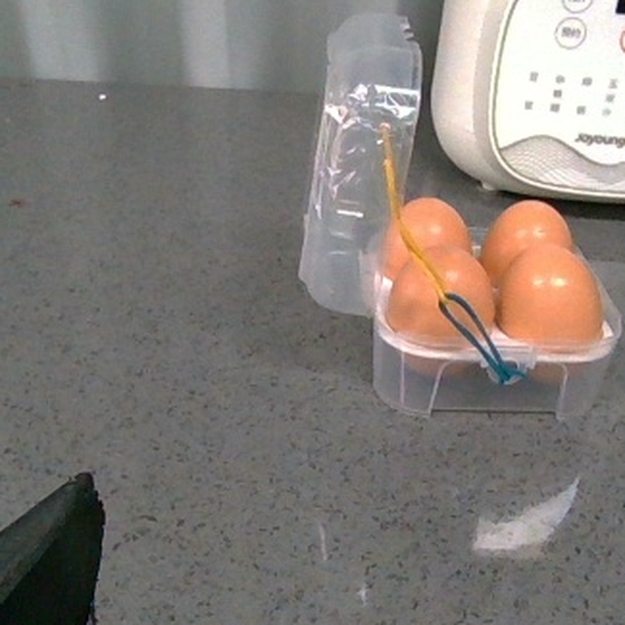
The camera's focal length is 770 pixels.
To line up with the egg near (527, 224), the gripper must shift right.
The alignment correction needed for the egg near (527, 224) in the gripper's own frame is 0.073 m to the right and 0.056 m down.
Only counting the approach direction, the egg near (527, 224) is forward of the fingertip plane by 0.245 m.
